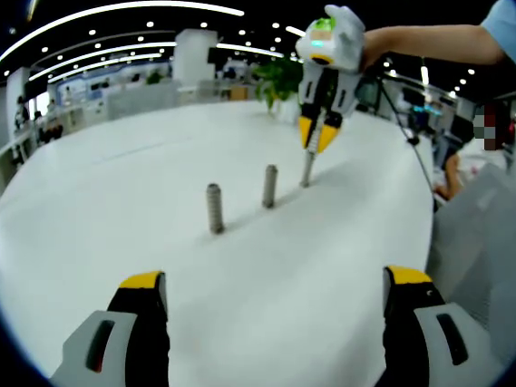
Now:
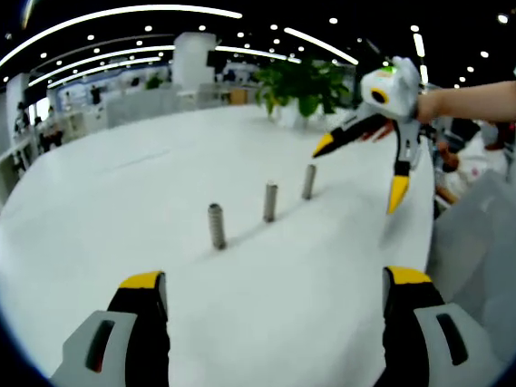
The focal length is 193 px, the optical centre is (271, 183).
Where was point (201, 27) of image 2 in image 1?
[203, 24]
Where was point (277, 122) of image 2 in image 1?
[277, 117]
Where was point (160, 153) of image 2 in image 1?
[159, 143]
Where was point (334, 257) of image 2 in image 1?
[333, 243]
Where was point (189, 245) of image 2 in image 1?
[186, 228]
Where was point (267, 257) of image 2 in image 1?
[266, 241]
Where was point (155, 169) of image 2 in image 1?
[154, 158]
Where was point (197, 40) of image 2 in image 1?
[198, 37]
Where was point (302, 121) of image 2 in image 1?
hidden
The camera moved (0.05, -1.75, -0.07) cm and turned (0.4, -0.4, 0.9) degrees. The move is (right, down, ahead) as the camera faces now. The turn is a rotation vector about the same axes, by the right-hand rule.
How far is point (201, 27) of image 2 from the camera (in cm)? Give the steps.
Same point in image 1: (203, 24)
Lens distortion: too large to triangulate
Depth ≈ 361.0 cm
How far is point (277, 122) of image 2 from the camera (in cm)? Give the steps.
Same point in image 1: (277, 117)
Lens distortion: small
Corrected for the turn = (277, 117) rotated by (-0.4, 0.4, -0.9) degrees = (277, 118)
Shift in y = 118 - 122 = -4 px, too small to triangulate
Depth ≈ 75.6 cm
